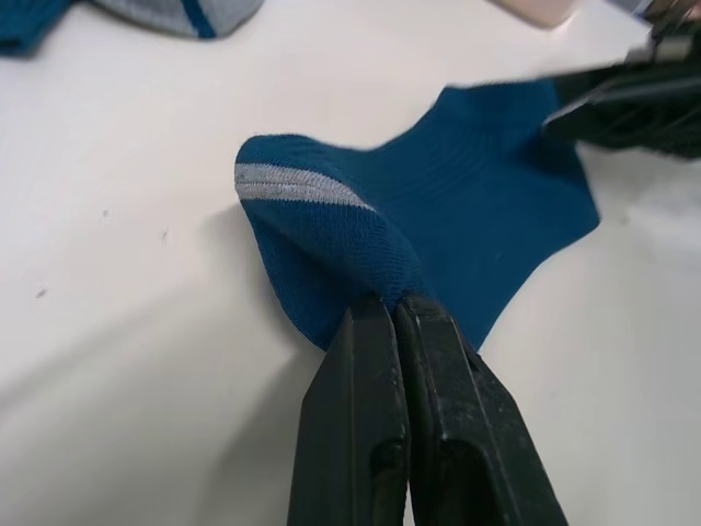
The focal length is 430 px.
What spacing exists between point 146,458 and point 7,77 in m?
0.138

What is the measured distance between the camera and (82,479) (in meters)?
0.087

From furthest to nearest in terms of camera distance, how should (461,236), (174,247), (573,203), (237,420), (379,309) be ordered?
(573,203) > (461,236) > (174,247) > (237,420) > (379,309)

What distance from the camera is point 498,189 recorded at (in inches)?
7.22

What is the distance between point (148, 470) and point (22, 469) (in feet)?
0.076

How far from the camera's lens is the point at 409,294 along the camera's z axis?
8.8 cm

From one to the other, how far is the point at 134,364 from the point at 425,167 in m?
0.127

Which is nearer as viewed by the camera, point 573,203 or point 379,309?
point 379,309

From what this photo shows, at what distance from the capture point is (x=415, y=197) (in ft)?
0.533

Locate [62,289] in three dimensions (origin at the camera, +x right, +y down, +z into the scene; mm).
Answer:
(-74, 7, 109)

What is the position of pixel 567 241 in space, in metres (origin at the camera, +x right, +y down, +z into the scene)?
(0.093, -0.009, 0.185)

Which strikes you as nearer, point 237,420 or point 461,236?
point 237,420

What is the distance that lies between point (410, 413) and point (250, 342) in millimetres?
62

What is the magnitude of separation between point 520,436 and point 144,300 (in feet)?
0.315

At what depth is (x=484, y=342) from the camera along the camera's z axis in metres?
0.140

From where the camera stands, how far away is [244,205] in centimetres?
11.2

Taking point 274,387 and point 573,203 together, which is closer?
point 274,387

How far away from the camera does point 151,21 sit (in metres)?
0.174

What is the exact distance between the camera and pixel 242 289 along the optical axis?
0.124 metres

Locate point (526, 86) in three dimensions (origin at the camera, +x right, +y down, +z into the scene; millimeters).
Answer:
(87, -88, 214)

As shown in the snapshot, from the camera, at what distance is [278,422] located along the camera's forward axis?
10.5 centimetres

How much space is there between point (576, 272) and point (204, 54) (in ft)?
0.613

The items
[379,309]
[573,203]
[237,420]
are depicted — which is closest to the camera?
[379,309]
